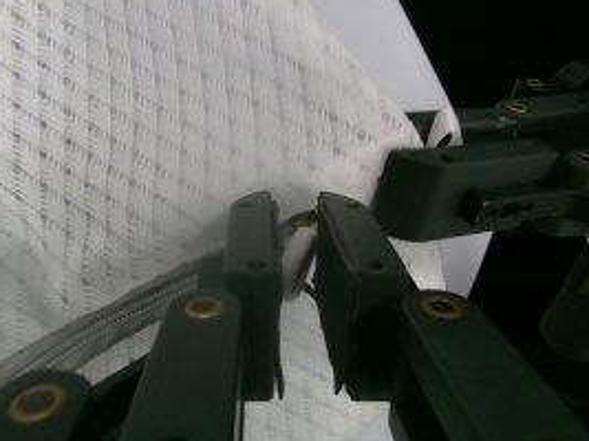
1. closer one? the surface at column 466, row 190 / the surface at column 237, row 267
the surface at column 237, row 267
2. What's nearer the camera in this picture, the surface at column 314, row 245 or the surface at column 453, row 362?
the surface at column 453, row 362
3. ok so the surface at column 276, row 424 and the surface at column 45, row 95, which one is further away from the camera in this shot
the surface at column 276, row 424
